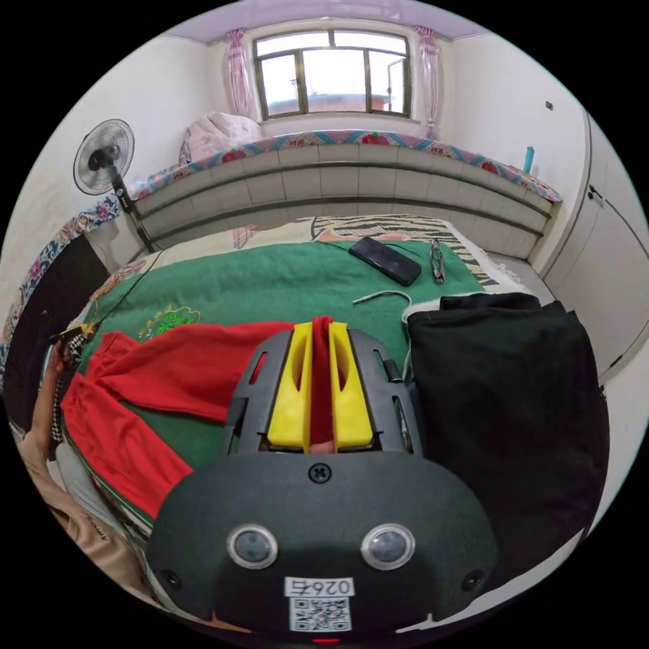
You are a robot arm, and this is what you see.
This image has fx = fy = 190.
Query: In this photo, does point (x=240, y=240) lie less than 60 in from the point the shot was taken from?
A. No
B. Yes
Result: B.
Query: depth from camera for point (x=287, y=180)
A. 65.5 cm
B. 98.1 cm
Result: B.
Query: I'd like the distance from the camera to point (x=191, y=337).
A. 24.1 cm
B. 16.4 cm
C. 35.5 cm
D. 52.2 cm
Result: C.
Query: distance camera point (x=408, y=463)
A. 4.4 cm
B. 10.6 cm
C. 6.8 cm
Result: A.
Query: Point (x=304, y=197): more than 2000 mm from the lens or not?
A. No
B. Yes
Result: A.
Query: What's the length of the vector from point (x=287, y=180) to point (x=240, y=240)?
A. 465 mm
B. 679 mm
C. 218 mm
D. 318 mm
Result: B.
